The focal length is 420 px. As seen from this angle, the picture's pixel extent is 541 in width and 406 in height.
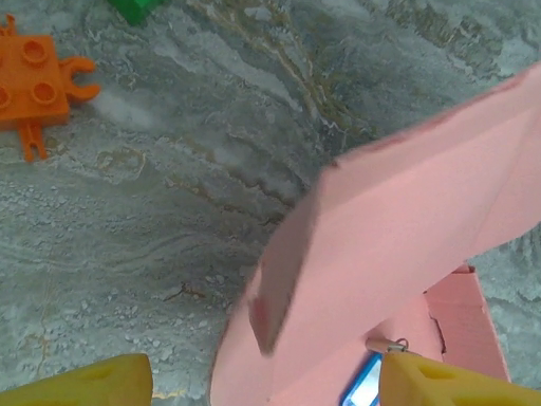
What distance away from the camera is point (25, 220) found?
6.79 inches

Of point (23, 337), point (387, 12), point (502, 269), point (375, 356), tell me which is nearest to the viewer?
point (23, 337)

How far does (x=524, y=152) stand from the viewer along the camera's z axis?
0.607 feet

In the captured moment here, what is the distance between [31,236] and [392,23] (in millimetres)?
252

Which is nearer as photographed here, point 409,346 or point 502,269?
point 409,346

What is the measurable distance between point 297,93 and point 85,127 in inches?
4.64

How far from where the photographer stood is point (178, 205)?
0.20 m

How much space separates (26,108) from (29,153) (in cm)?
2.0

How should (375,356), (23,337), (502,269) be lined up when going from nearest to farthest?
1. (23,337)
2. (375,356)
3. (502,269)

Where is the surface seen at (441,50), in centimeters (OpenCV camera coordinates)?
(12.2, -10.9, 30.5)

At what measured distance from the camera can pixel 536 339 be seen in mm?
339

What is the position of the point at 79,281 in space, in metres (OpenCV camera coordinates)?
(-0.085, 0.035, 0.180)

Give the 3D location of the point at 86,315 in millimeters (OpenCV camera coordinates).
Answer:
(-83, 50, 181)

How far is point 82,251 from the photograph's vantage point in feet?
0.60

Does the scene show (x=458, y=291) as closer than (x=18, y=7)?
No

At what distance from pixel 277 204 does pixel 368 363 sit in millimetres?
114

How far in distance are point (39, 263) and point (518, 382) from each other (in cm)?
35.1

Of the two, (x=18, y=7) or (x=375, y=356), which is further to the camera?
(x=375, y=356)

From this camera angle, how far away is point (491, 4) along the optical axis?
0.34 metres

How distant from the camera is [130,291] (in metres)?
0.19

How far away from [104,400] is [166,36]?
0.604ft

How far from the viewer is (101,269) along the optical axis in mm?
186

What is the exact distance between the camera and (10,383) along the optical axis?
0.17 m
